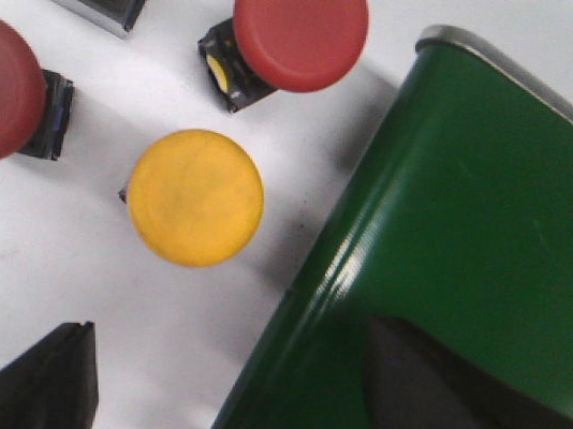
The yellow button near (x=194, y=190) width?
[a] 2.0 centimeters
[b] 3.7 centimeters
b
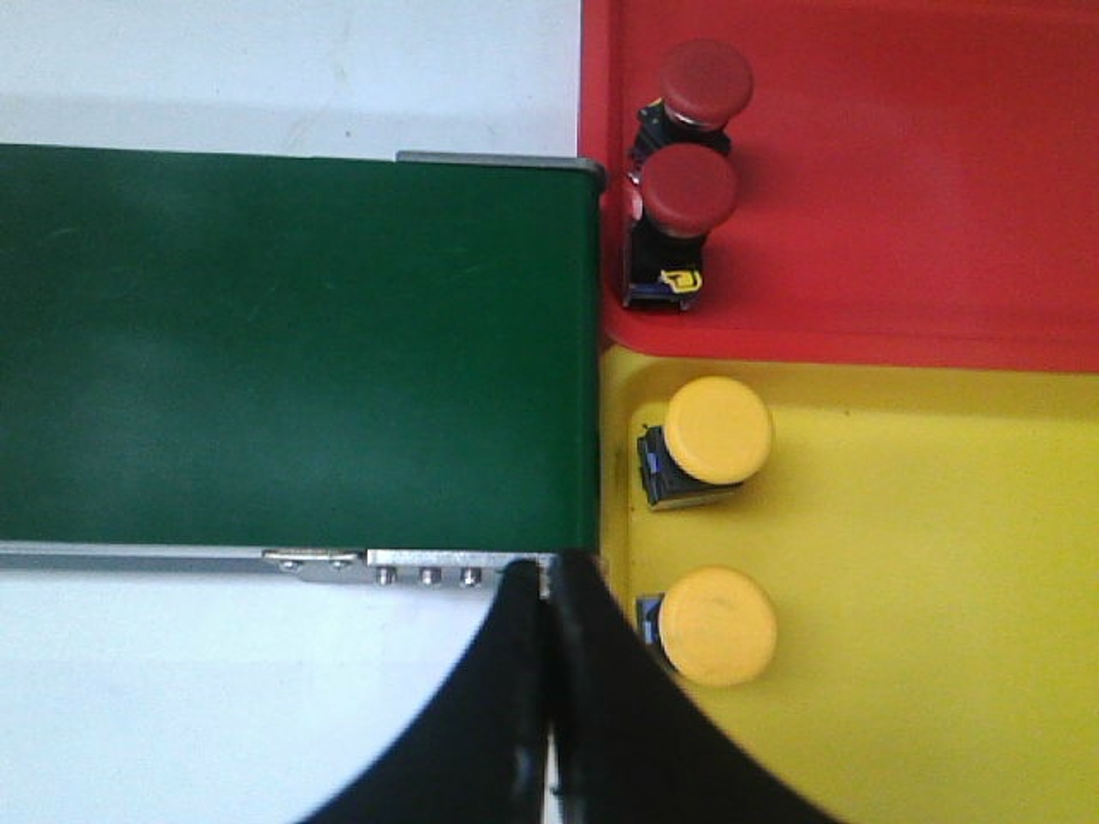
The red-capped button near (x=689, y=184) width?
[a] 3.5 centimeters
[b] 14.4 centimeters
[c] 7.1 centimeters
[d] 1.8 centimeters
a
